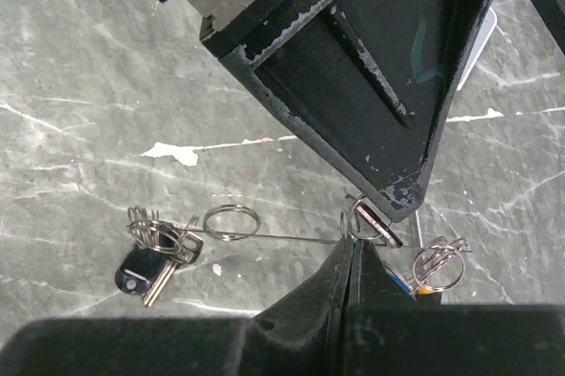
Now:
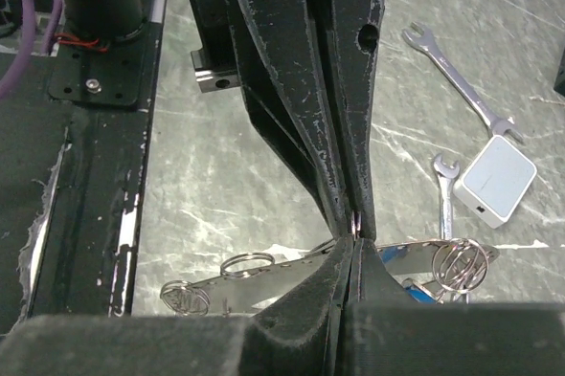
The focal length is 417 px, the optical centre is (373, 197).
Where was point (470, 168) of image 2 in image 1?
hidden
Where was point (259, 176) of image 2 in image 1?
[116, 40]
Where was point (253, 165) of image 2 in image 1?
[101, 23]
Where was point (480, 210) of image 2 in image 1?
hidden
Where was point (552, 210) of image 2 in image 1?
[509, 70]
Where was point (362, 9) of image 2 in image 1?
moved
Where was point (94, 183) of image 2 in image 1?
out of view
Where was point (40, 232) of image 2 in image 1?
out of view
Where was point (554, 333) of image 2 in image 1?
on the gripper
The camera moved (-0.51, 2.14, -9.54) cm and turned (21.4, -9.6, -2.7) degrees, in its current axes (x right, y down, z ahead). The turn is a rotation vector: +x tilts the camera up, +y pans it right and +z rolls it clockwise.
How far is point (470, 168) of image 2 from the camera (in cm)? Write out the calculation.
Same point in image 1: hidden, so can't triangulate
Depth by eye: about 47.5 cm
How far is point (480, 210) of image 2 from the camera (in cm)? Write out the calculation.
Same point in image 1: hidden, so can't triangulate
Depth by eye: about 46.9 cm
